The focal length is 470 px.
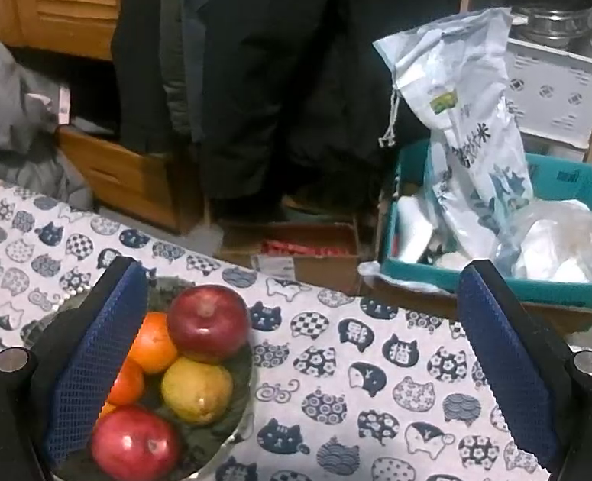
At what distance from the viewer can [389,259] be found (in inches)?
23.49

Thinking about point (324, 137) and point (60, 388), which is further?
point (324, 137)

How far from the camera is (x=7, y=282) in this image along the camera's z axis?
1.741ft

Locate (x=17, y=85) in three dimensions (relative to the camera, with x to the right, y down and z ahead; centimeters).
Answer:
(-58.2, -29.1, 81.5)

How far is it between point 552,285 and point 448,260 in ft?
0.51

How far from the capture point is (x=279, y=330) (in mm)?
499

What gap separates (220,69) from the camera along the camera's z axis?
58.5 cm

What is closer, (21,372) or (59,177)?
(21,372)

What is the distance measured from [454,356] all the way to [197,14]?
0.54m

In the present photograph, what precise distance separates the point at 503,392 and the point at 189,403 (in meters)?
0.34

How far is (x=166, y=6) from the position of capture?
1.929ft

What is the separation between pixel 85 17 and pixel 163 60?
0.871 feet

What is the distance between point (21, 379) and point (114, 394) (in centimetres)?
33.8

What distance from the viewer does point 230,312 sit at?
1.299 ft

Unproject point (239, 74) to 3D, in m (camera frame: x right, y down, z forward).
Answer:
(-0.075, -0.214, 0.583)

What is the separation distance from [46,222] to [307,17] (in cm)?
44.8

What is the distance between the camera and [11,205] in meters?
0.60

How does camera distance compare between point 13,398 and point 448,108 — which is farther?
point 448,108

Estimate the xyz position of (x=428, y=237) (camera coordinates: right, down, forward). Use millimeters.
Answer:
(190, -1, 663)

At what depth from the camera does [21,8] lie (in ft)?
2.61

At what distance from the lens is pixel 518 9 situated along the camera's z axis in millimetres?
720

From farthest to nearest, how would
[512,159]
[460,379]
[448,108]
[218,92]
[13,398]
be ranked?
1. [512,159]
2. [218,92]
3. [448,108]
4. [460,379]
5. [13,398]

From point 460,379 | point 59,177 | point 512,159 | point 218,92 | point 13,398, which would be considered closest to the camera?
point 13,398
